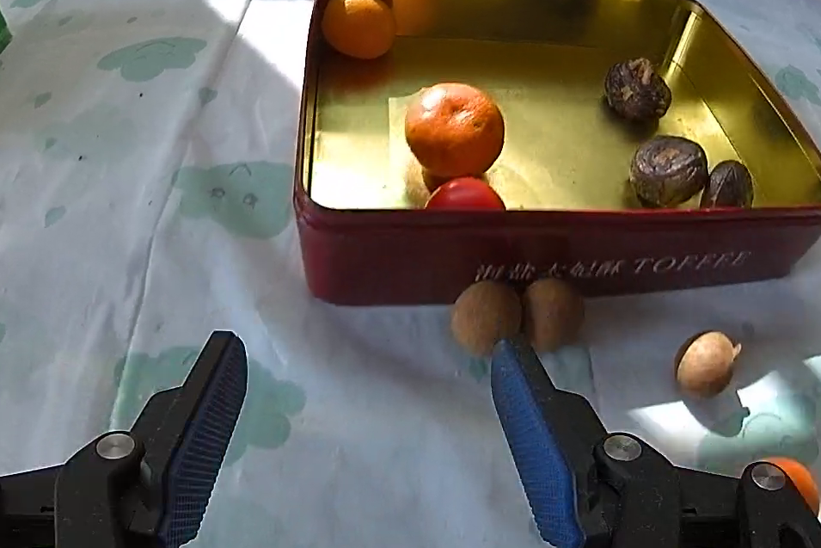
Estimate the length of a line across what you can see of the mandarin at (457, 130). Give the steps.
Real size ≈ 4.1 cm
Edges: (404, 130), (504, 130)
Size in pixels = 504 - 404 = 100 px
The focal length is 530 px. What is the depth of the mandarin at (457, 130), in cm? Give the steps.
Depth = focal length × real size / size in pixels = 530 × 4.1 / 100 = 21.7 cm
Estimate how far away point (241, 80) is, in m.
0.28
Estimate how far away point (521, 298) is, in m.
0.17
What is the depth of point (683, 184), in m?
0.20
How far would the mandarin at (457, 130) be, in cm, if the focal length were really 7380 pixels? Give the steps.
Depth = focal length × real size / size in pixels = 7380 × 4.1 / 100 = 302.6 cm
